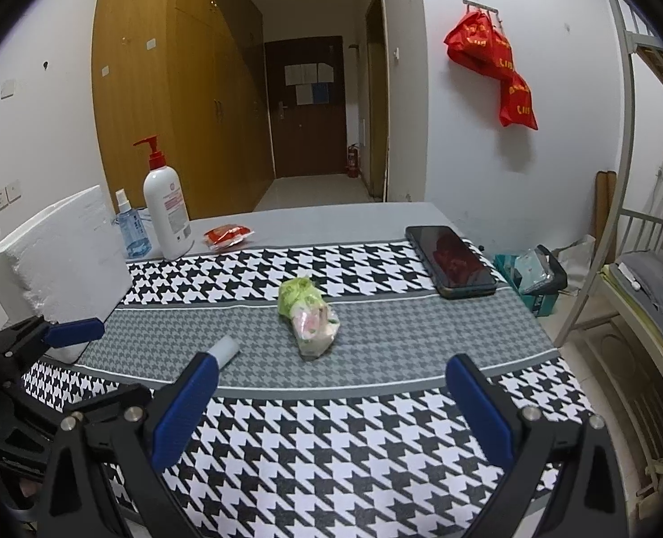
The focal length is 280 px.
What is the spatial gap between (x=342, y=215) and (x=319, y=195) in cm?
260.0

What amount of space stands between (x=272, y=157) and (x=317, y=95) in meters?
1.092

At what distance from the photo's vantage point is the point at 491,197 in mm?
1254

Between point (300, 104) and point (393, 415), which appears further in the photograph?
point (300, 104)

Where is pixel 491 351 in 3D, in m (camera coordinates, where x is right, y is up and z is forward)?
(0.147, -0.076, 0.214)

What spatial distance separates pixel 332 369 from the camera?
21.7 cm

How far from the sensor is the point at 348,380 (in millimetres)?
206

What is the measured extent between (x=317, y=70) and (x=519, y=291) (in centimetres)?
347.9

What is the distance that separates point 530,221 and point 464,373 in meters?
1.705

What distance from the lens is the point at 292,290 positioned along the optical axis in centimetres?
24.9

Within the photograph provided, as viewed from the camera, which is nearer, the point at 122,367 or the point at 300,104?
the point at 122,367

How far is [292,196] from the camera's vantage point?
299.6cm

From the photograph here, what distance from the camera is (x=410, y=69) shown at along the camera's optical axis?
1.135m

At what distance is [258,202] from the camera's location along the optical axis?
290.4cm

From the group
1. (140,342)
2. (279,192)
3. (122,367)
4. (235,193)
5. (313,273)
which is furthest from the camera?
(279,192)

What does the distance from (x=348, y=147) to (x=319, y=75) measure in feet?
3.667

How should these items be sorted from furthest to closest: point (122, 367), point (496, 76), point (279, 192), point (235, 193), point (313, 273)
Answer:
point (279, 192)
point (235, 193)
point (496, 76)
point (313, 273)
point (122, 367)

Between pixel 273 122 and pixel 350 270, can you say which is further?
pixel 273 122

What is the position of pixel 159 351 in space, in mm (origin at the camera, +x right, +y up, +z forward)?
(-176, -84, 232)

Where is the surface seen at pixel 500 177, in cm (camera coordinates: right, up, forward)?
(88.3, 48.5, 119.1)

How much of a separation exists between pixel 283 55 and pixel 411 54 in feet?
8.795

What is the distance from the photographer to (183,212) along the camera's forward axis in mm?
395

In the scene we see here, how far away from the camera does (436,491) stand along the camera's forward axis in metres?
0.122
